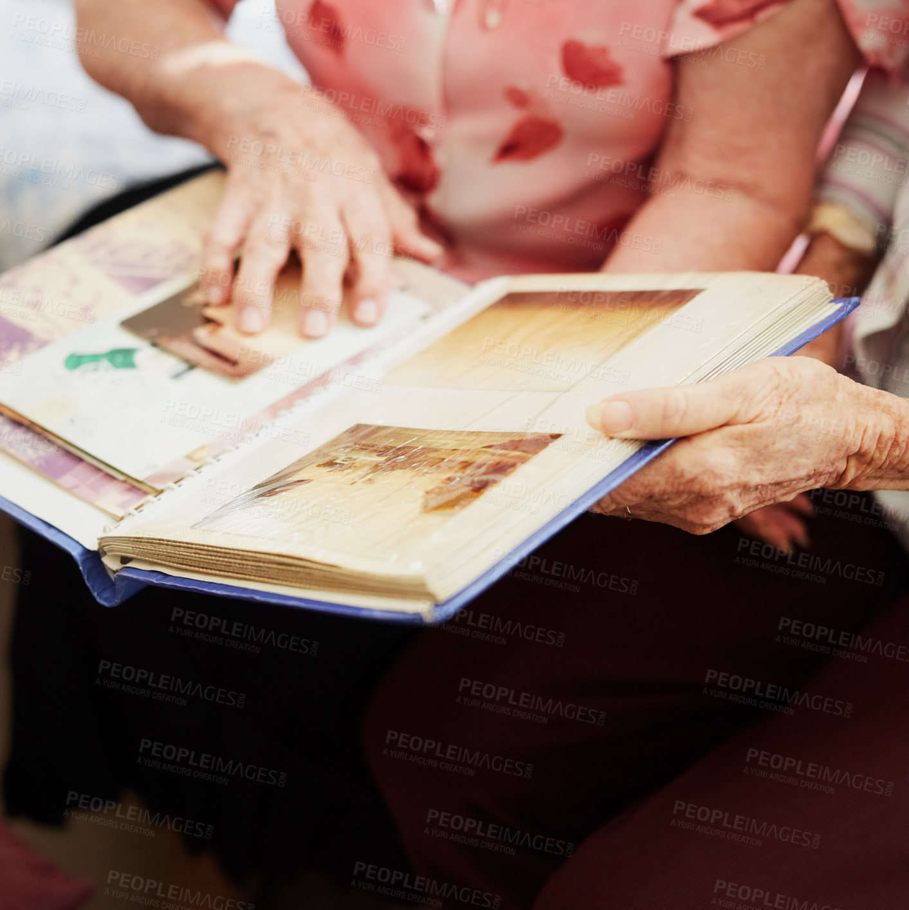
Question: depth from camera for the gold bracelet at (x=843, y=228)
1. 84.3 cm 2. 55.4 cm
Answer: 1. 84.3 cm

